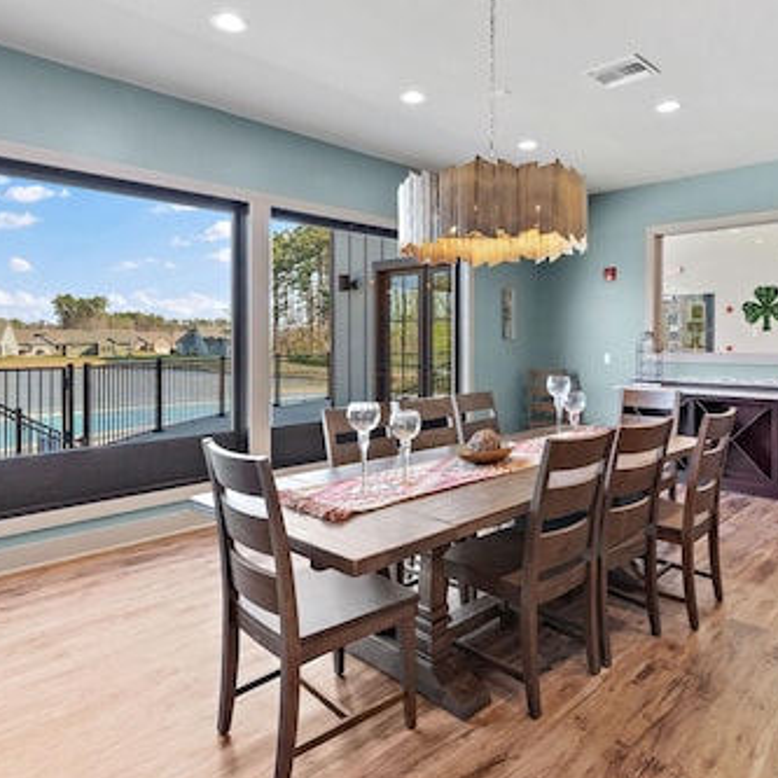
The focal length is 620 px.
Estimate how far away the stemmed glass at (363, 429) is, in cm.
246.3
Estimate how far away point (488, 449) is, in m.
2.764
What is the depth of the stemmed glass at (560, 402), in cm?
321.7
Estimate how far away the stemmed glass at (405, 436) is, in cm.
241.6
